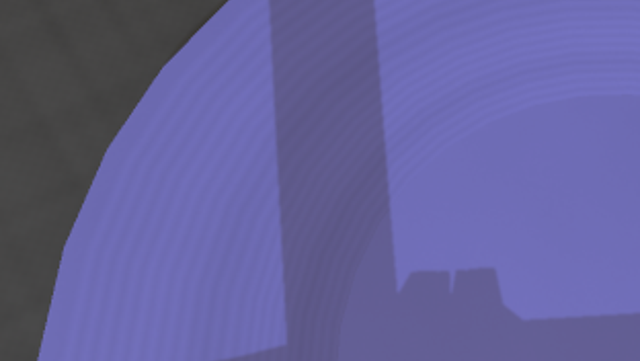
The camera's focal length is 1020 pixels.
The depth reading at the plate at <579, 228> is 18.4 cm.
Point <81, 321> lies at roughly 15.8 cm from the camera.
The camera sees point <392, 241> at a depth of 18.1 cm.
